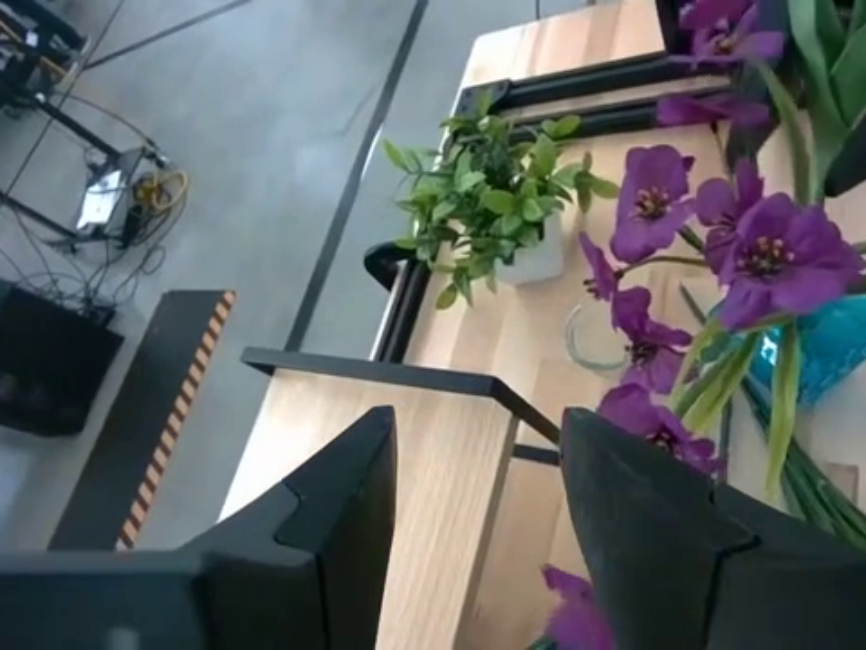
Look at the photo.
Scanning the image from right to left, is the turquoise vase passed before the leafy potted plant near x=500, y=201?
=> Yes.
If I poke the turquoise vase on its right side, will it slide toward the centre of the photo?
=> Yes.
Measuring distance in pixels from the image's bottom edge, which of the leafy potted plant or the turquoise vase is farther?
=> The leafy potted plant.
